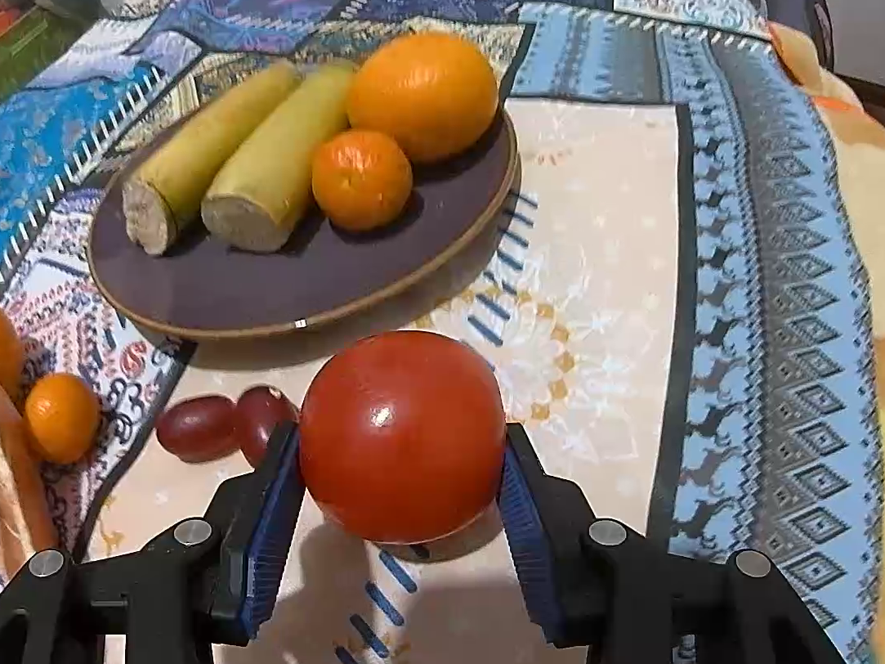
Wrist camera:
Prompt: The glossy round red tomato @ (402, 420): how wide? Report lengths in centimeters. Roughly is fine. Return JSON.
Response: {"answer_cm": 4}

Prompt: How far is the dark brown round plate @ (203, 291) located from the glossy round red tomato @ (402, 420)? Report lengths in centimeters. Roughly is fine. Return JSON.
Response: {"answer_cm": 12}

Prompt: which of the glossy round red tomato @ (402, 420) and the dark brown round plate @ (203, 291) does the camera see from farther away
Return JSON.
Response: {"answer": "dark brown round plate"}

